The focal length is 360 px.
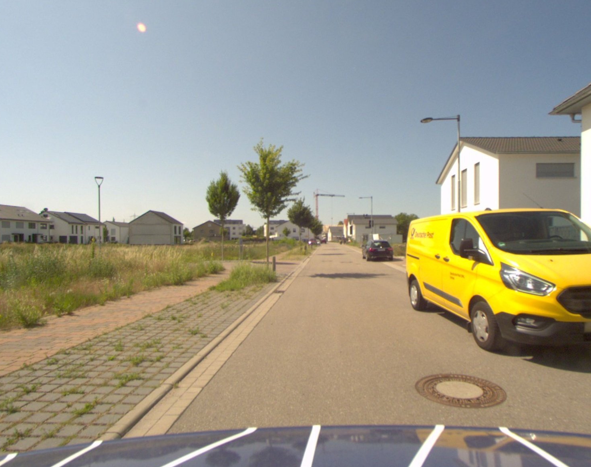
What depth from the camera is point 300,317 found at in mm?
8018

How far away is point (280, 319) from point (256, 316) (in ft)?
2.30

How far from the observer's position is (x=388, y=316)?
25.3ft

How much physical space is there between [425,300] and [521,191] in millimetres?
13574

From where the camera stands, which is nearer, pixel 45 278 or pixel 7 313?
pixel 7 313

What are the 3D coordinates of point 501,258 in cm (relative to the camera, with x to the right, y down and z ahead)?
(270, 33, 458)

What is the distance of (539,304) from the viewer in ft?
13.5

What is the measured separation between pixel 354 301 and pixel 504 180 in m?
12.1

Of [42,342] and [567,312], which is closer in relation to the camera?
[567,312]

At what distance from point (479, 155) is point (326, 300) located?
47.8 ft

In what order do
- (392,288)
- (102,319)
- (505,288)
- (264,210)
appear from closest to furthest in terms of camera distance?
(505,288)
(102,319)
(392,288)
(264,210)

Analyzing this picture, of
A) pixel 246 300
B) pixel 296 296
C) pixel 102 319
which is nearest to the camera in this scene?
pixel 102 319

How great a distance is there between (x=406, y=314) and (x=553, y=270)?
154 inches

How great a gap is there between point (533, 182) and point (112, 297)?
1831cm

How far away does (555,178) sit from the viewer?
1702cm

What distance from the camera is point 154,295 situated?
11.0 meters

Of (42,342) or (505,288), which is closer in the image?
(505,288)

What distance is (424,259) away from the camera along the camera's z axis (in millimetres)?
6873

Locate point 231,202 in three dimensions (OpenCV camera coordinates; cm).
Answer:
(-408, -204, 2431)

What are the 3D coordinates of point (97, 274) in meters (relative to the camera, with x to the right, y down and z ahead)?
(-6.18, 1.32, 11.88)

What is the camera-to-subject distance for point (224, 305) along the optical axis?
31.5 ft

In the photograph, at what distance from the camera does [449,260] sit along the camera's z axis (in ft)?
19.1

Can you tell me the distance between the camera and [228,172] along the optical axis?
25122mm
